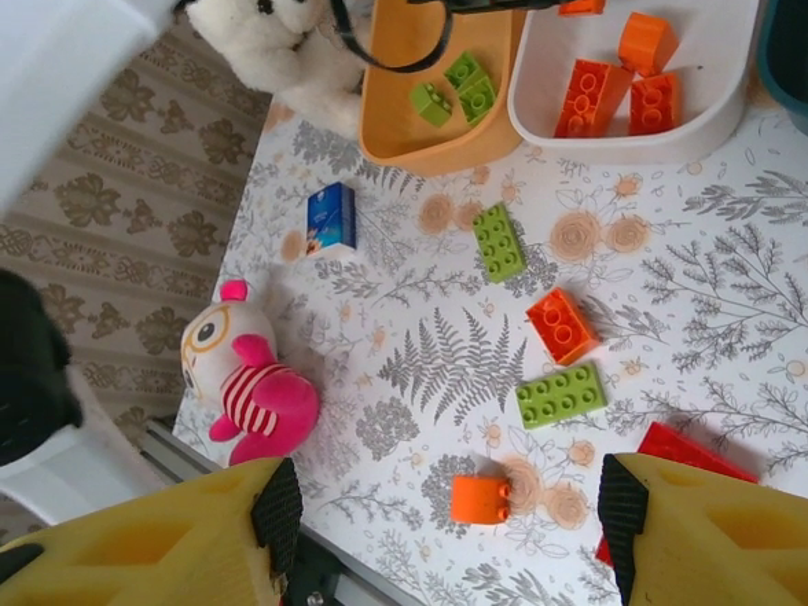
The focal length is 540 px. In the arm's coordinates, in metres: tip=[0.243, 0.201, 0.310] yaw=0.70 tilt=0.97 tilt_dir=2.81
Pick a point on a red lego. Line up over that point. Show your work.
Red lego: at (559, 323)
Spot straight below the gripper: (746, 470)
Error right in the image ~ -0.100 m
Error up in the image ~ 0.102 m
Image right, in the arm's axes = (cos(yaw), sin(yaw)) = (cos(0.70), sin(0.70)) = (0.765, 0.644)
Image up, in the arm's axes = (-sin(yaw), cos(yaw)) = (-0.644, 0.765)
Move = error right * image right + error up * image up = -0.100 * (0.765, 0.644) + 0.102 * (-0.644, 0.765) = (-0.142, 0.014) m
New position = tip + move = (0.243, 0.201) + (-0.142, 0.014) = (0.101, 0.215) m
Distance to move = sqrt((-0.142)**2 + 0.014**2) = 0.143 m
Lined up to begin with (within 0.02 m)? 0.143 >= 0.02, so no
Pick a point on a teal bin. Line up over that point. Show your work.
Teal bin: at (807, 25)
Spot straight below the gripper: (746, 470)
Error right in the image ~ 0.089 m
Error up in the image ~ 0.265 m
Image right, in the arm's axes = (cos(yaw), sin(yaw)) = (cos(0.70), sin(0.70)) = (0.765, 0.644)
Image up, in the arm's axes = (-sin(yaw), cos(yaw)) = (-0.644, 0.765)
Move = error right * image right + error up * image up = 0.089 * (0.765, 0.644) + 0.265 * (-0.644, 0.765) = (-0.103, 0.260) m
New position = tip + move = (0.243, 0.201) + (-0.103, 0.260) = (0.140, 0.461) m
Distance to move = sqrt((-0.103)**2 + 0.260**2) = 0.280 m
Lined up to begin with (within 0.02 m)? 0.280 >= 0.02, so no
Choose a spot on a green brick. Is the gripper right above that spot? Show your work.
Green brick: at (559, 396)
Spot straight below the gripper: (746, 470)
Error right in the image ~ -0.110 m
Error up in the image ~ 0.053 m
Image right, in the arm's axes = (cos(yaw), sin(yaw)) = (cos(0.70), sin(0.70)) = (0.765, 0.644)
Image up, in the arm's axes = (-sin(yaw), cos(yaw)) = (-0.644, 0.765)
Move = error right * image right + error up * image up = -0.110 * (0.765, 0.644) + 0.053 * (-0.644, 0.765) = (-0.118, -0.030) m
New position = tip + move = (0.243, 0.201) + (-0.118, -0.030) = (0.125, 0.171) m
Distance to move = sqrt((-0.118)**2 + (-0.030)**2) = 0.122 m
Lined up (within 0.02 m)? 0.122 >= 0.02, so no
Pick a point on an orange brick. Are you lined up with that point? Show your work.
Orange brick: at (649, 43)
Spot straight below the gripper: (746, 470)
Error right in the image ~ -0.002 m
Error up in the image ~ 0.294 m
Image right, in the arm's axes = (cos(yaw), sin(yaw)) = (cos(0.70), sin(0.70)) = (0.765, 0.644)
Image up, in the arm's axes = (-sin(yaw), cos(yaw)) = (-0.644, 0.765)
Move = error right * image right + error up * image up = -0.002 * (0.765, 0.644) + 0.294 * (-0.644, 0.765) = (-0.191, 0.224) m
New position = tip + move = (0.243, 0.201) + (-0.191, 0.224) = (0.052, 0.425) m
Distance to move = sqrt((-0.191)**2 + 0.224**2) = 0.294 m
Lined up (within 0.02 m)? 0.294 >= 0.02, so no
